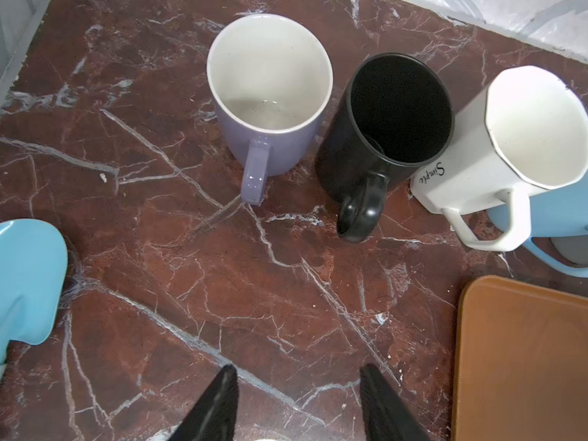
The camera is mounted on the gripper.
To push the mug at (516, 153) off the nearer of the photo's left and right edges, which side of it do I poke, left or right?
Left

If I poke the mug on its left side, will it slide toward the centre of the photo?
No

